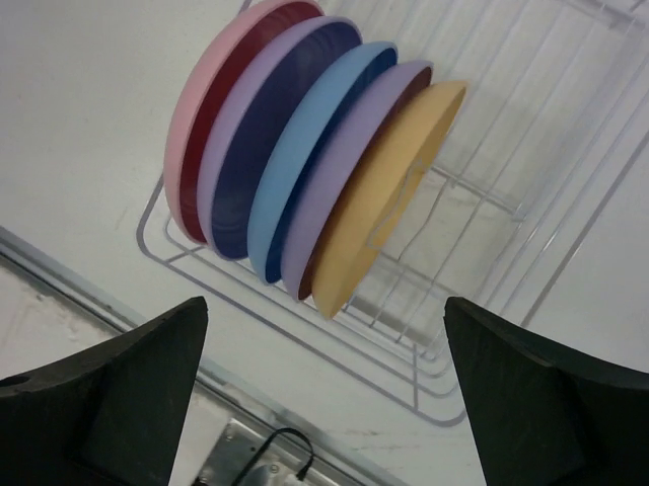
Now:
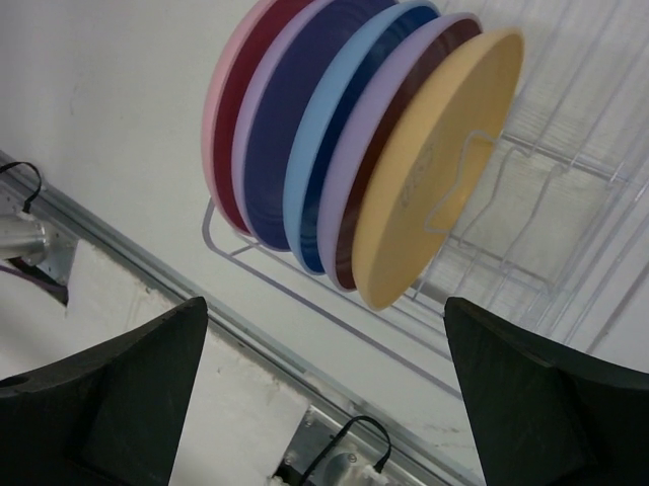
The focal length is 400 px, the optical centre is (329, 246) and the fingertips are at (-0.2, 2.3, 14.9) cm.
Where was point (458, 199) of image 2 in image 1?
[394, 220]
